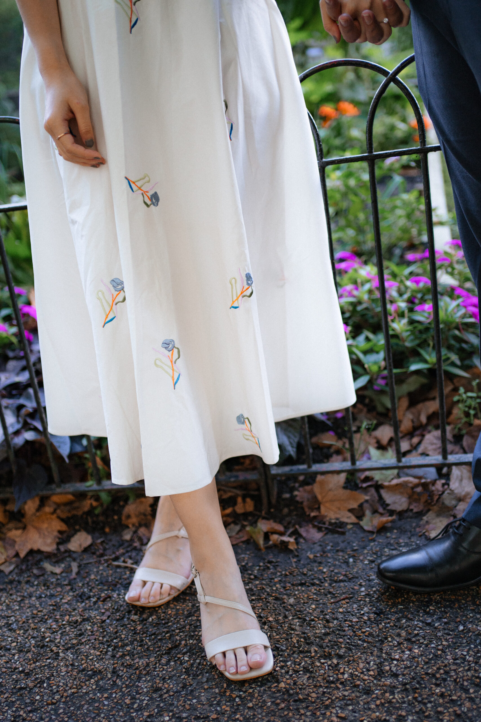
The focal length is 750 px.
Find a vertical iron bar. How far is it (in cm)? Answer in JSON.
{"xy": [434, 300], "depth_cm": 130.0}
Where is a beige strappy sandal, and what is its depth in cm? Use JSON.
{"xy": [235, 636], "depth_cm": 109.0}
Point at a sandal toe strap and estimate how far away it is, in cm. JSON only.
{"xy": [236, 642], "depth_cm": 108.4}
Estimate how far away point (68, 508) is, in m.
1.509
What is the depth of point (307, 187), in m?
1.107
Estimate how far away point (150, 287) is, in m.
1.007
